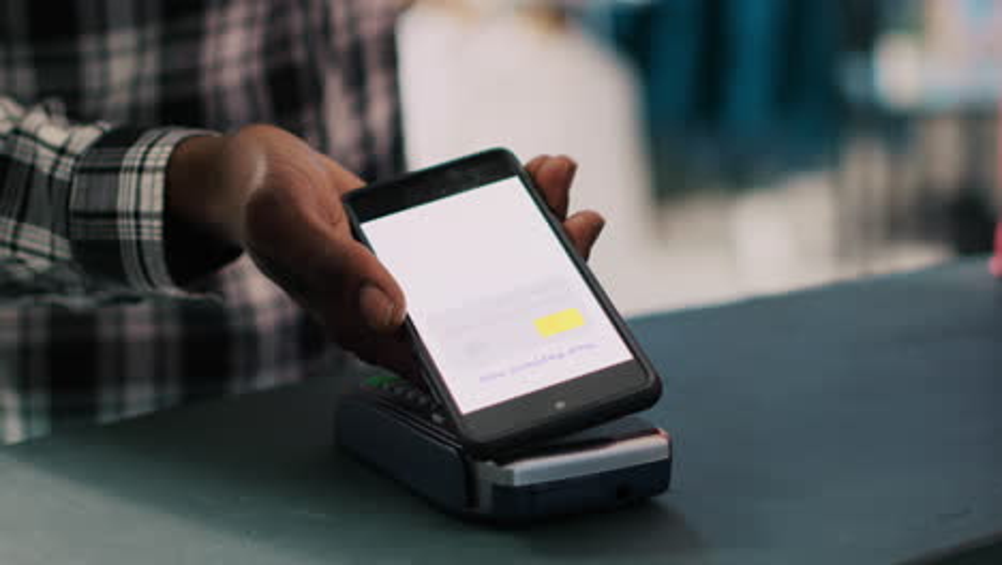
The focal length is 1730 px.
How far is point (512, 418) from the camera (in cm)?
62.9
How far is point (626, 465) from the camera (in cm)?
61.6
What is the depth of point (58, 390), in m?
0.992
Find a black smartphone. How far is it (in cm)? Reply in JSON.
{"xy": [502, 304], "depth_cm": 67.7}
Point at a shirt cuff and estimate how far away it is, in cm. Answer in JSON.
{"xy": [125, 206], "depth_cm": 80.7}
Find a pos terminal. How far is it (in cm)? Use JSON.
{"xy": [506, 480], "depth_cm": 60.3}
